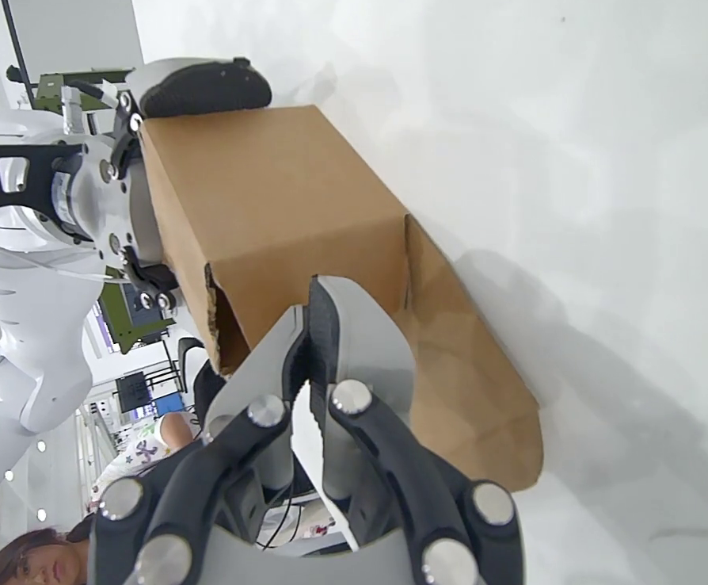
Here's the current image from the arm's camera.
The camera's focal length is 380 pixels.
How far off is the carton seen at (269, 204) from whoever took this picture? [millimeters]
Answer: It's about 133 mm away.
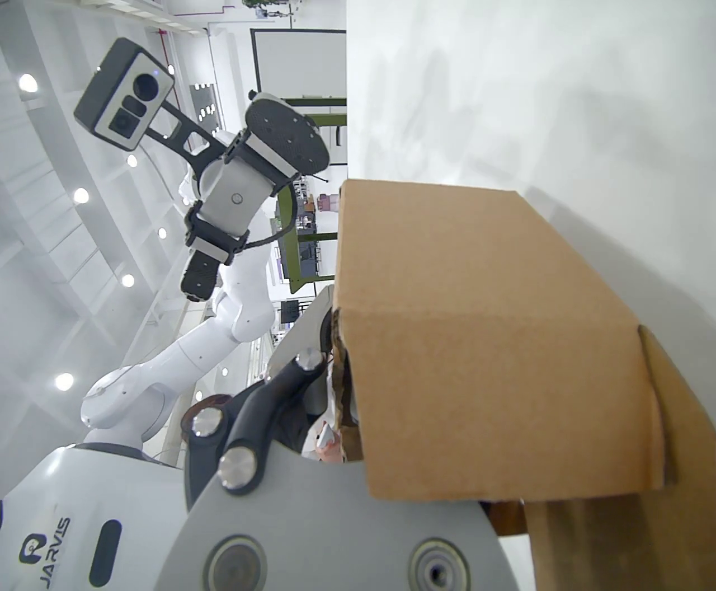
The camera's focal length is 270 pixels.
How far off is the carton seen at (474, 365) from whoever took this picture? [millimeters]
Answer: It's about 59 mm away.
